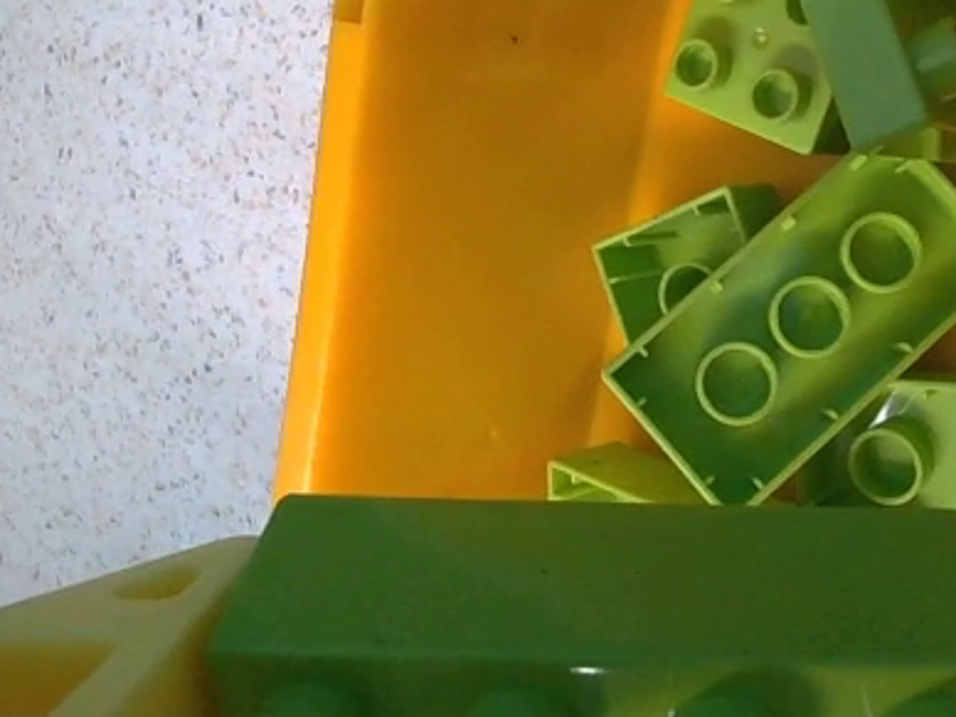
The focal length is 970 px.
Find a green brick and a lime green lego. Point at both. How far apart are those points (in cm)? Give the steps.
Green brick: at (747, 67), depth ≈ 17.0 cm
Lime green lego: at (792, 338), depth ≈ 15.6 cm
Difference across the image ≈ 4.6 cm
Depth difference = 17.0 − 15.6 = 1.4 cm
Distance = √(difference across the image² + depth difference²) = √(4.6² + 1.4²) = 4.8 cm
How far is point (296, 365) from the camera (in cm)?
15.3
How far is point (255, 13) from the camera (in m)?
0.287
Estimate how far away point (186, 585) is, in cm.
7.9
